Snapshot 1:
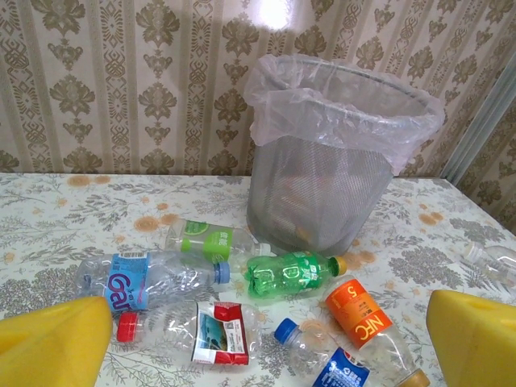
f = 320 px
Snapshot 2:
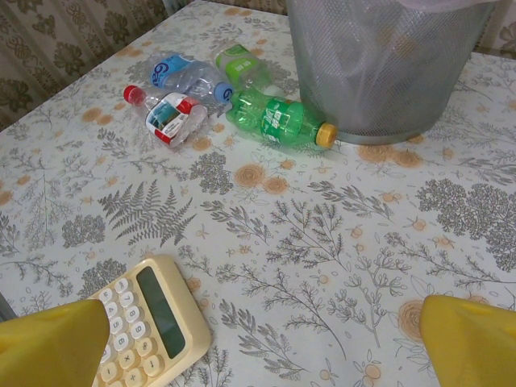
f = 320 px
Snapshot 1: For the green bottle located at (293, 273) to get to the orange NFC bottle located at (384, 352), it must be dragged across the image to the right.
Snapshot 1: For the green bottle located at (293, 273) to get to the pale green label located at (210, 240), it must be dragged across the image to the left.
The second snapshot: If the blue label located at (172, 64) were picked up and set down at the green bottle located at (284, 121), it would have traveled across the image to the right.
